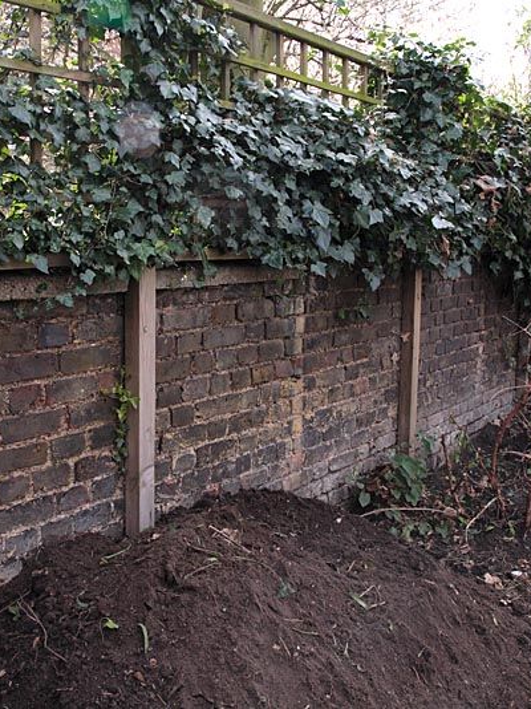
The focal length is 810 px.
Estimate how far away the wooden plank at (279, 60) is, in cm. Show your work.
Edges: (278, 33), (279, 86)
Physical size ≈ 24.1 cm
Apparent size = sqrt((279 - 278)^2 + (86 - 33)^2) = 53 px
Depth = focal length * physical size / apparent size = 810 * 24.1 / 53 = 368.3 cm
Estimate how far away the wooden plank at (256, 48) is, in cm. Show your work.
Edges: (256, 24), (255, 80)
Physical size ≈ 25.2 cm
Apparent size = sqrt((256 - 255)^2 + (80 - 24)^2) = 56 px
Depth = focal length * physical size / apparent size = 810 * 25.2 / 56 = 364.5 cm
